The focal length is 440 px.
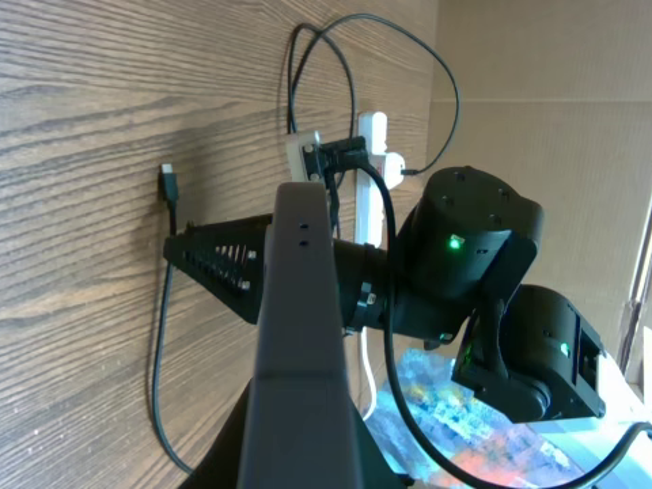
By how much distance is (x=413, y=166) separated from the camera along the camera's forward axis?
0.927m

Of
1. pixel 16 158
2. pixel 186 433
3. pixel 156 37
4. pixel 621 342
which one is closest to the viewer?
pixel 16 158

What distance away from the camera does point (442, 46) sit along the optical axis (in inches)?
37.71

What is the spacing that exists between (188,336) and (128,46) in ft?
0.754

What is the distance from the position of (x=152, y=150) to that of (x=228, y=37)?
0.130m

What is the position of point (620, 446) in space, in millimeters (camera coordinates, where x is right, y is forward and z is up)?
(193, 297, -133)

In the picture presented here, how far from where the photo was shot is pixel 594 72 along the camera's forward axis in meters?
0.855

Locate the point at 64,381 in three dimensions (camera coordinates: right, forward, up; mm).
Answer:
(-169, 274, -88)

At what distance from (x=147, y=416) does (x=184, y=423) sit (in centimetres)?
4.9

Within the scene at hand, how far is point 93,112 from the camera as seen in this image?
26.9cm

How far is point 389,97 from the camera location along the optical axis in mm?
743

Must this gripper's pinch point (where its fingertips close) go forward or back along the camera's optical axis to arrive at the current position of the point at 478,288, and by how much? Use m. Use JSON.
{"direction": "forward", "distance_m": 0.176}

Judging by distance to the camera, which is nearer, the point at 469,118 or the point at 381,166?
the point at 381,166

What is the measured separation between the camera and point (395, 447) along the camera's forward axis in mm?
1158

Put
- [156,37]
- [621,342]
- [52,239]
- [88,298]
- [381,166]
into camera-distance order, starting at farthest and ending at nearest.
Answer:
[621,342], [381,166], [156,37], [88,298], [52,239]

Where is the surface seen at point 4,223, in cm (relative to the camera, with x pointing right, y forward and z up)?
(-17.5, 23.0, 1.2)

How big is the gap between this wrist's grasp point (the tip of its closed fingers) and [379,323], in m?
0.212

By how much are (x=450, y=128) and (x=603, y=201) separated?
337 millimetres

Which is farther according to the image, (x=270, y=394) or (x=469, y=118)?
(x=469, y=118)

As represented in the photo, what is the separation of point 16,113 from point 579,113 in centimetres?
94.5

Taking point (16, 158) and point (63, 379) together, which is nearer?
point (16, 158)

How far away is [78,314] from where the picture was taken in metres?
0.277

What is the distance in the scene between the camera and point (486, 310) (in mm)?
273

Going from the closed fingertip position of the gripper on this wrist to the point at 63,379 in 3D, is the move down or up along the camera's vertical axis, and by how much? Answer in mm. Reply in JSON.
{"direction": "down", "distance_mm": 53}

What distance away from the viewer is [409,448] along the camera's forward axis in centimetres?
114.3

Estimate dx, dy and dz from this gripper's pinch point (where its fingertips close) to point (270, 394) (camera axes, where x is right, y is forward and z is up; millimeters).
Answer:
(-3, -23, 9)

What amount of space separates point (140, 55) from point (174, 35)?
0.038 metres
